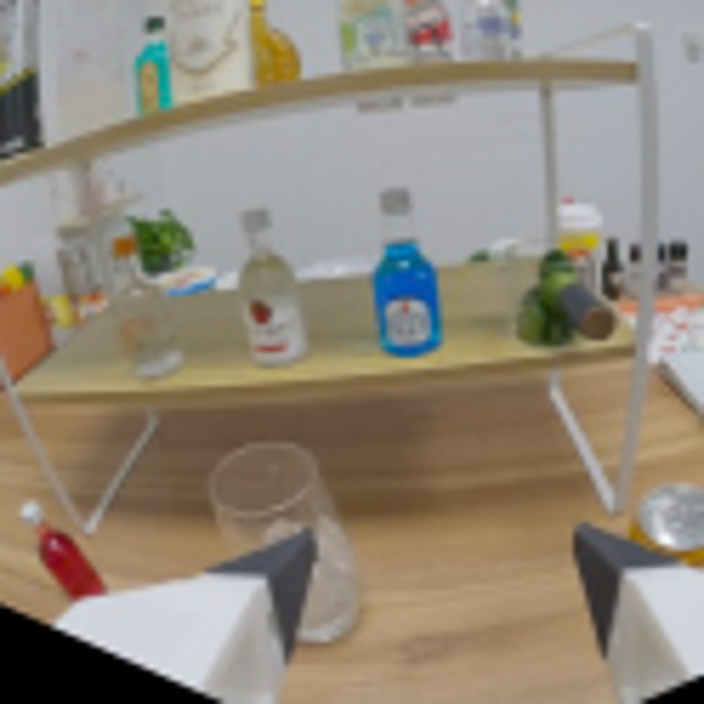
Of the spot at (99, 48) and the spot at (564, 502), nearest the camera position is the spot at (99, 48).
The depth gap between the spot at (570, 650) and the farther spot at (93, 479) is 23.9 cm.
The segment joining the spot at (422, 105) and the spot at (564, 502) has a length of 184.7 cm.
